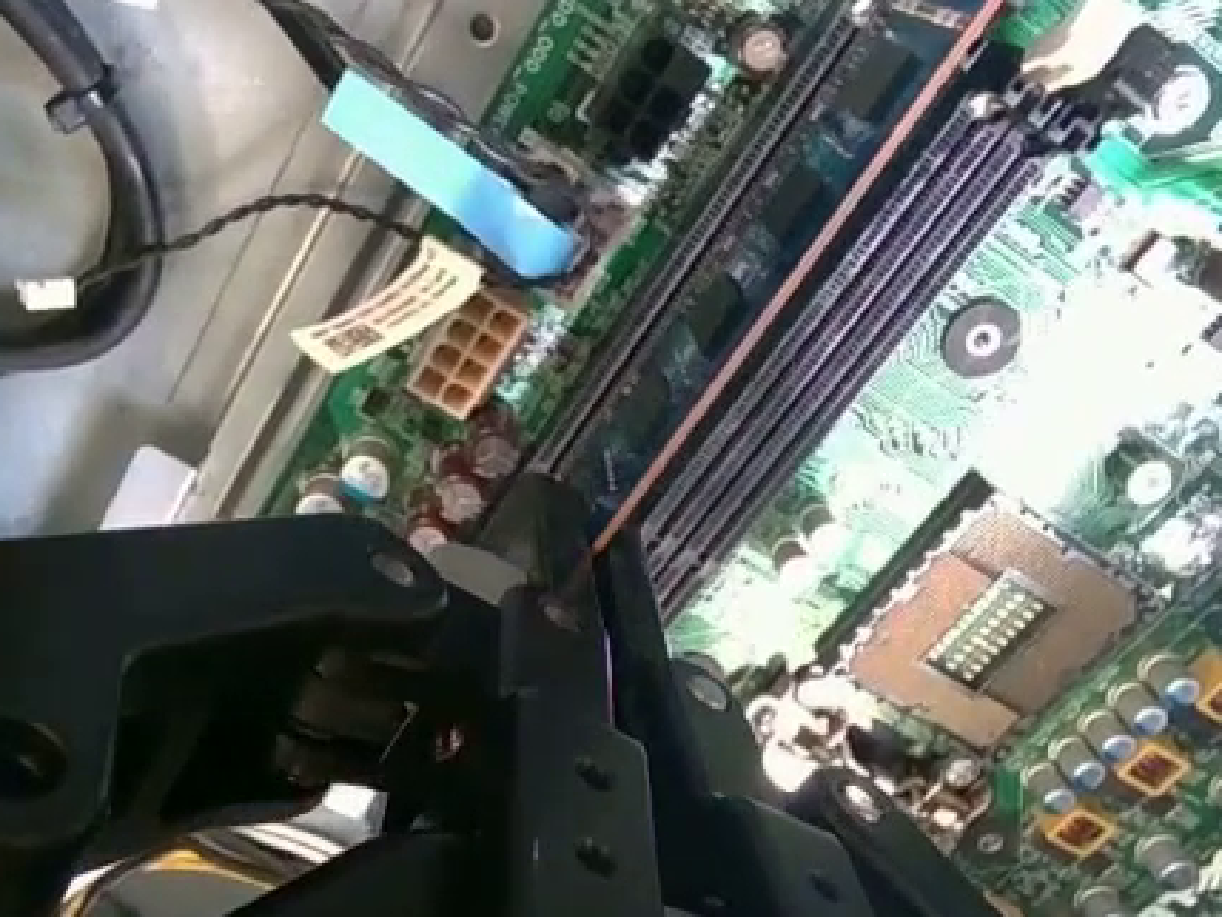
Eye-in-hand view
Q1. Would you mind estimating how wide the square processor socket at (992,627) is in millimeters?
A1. 39 mm.

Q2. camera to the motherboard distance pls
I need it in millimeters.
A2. 169 mm.

